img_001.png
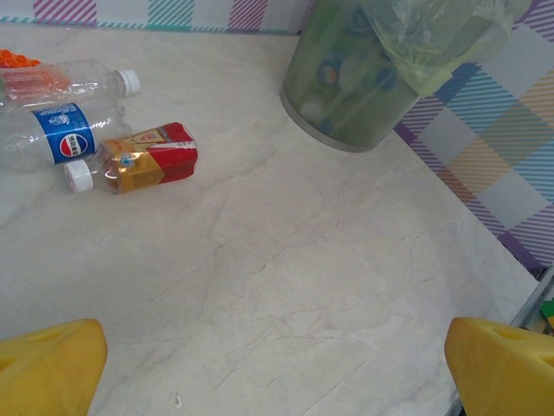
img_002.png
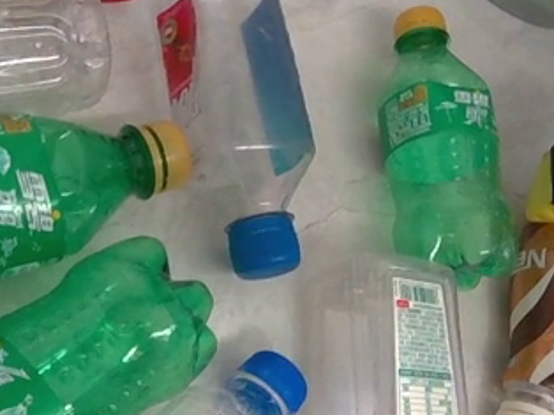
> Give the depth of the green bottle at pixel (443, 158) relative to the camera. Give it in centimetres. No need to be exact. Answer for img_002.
35
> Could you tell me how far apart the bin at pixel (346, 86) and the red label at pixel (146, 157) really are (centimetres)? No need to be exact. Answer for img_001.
31
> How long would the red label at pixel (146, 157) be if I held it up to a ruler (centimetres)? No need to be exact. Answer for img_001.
9
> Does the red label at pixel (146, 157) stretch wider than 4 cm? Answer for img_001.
Yes
